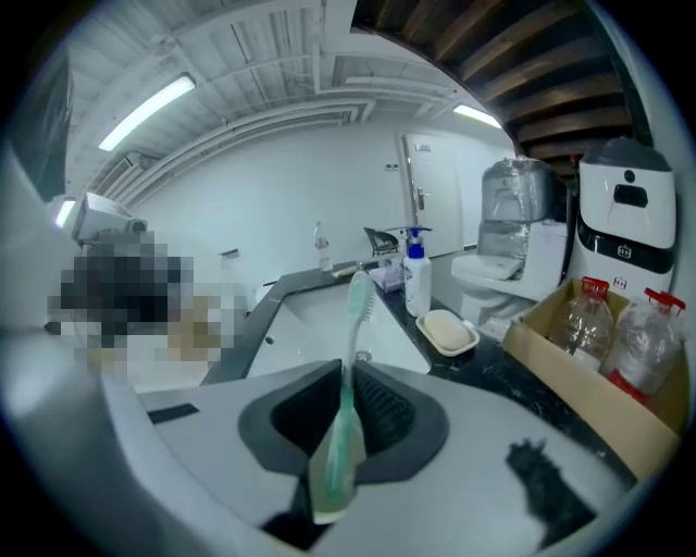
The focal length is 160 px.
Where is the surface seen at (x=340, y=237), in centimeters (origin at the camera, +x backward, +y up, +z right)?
(-230.7, 58.7, -12.4)

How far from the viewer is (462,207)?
2433mm

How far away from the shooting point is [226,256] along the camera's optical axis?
2.106 meters

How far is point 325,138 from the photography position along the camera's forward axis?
1852 mm

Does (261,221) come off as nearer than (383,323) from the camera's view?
No

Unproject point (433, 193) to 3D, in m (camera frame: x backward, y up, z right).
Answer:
(-2.283, 1.366, 1.335)

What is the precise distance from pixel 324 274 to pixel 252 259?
197.1 cm

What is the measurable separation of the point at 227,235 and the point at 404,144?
115.37 inches

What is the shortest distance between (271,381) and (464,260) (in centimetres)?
116.5

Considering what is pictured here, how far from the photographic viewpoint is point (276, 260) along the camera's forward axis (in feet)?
7.387

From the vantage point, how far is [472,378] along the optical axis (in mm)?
162

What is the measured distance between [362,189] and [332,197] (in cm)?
44.6

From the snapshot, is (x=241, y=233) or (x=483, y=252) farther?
(x=241, y=233)

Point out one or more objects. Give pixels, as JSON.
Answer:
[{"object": "toothbrush", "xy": [351, 327]}]

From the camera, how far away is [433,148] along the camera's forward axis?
2052mm

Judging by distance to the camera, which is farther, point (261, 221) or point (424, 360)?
point (261, 221)

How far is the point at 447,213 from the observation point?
95.48 inches

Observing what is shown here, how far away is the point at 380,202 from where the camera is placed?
2.245 metres
